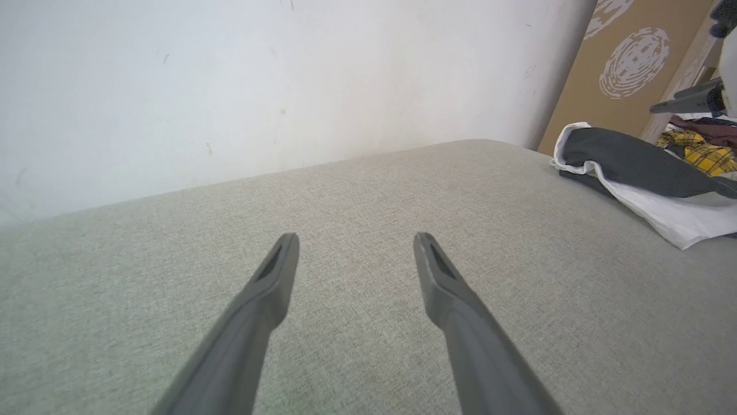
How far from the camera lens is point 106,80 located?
337 millimetres

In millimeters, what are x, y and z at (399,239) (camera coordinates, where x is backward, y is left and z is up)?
(-236, -28, -33)

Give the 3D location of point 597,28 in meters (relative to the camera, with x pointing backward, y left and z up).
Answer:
(-0.783, -0.665, 0.492)

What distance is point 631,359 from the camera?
6.48 inches

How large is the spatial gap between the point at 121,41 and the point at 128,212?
222 millimetres

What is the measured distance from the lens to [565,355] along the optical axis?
162mm

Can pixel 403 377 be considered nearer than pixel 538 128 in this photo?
Yes

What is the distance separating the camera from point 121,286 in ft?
0.596

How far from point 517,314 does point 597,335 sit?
0.052 meters

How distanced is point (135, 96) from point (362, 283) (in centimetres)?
39.3

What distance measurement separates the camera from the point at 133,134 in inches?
14.93

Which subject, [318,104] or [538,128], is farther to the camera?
[538,128]

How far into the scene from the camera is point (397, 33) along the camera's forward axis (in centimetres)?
52.5

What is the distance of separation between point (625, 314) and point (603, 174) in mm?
231

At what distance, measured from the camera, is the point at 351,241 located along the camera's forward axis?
0.231m

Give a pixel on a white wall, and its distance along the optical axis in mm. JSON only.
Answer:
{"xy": [288, 75], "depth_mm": 456}

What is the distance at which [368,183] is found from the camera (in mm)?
332

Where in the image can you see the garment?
[686,219]
